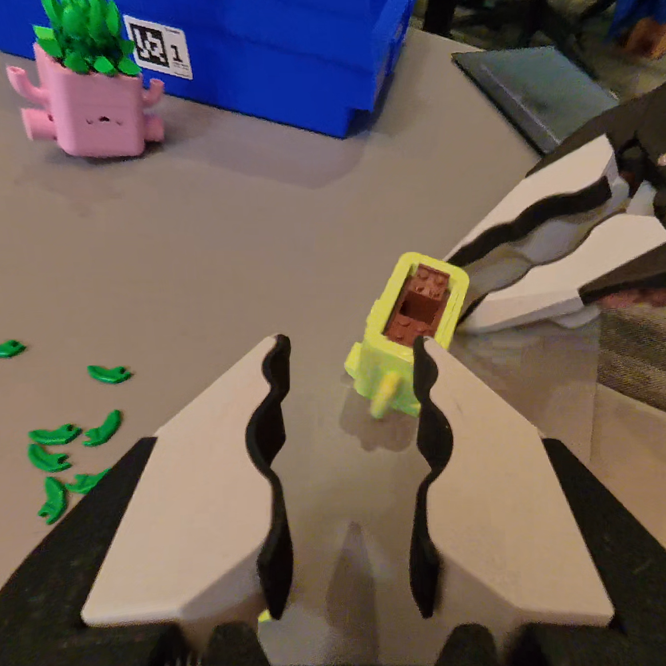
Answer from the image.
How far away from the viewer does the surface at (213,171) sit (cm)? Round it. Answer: 32 centimetres
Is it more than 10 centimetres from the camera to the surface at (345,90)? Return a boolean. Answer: True
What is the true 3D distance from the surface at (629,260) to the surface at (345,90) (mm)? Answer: 217 millimetres
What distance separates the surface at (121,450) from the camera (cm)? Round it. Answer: 20 centimetres
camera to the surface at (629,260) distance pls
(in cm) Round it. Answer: 20 centimetres
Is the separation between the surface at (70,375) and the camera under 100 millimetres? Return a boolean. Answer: False
